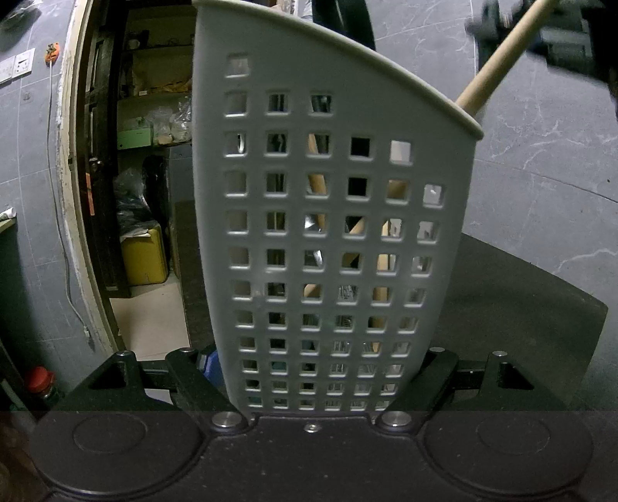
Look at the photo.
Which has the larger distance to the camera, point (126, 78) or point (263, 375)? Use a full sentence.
Out of point (126, 78) and point (263, 375), the one further from the camera is point (126, 78).
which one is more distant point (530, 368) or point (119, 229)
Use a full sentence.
Between point (119, 229) and point (530, 368), the one that lies farther from the camera is point (119, 229).
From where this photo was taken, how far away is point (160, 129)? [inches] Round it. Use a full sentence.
The depth of point (160, 129) is 63 in.
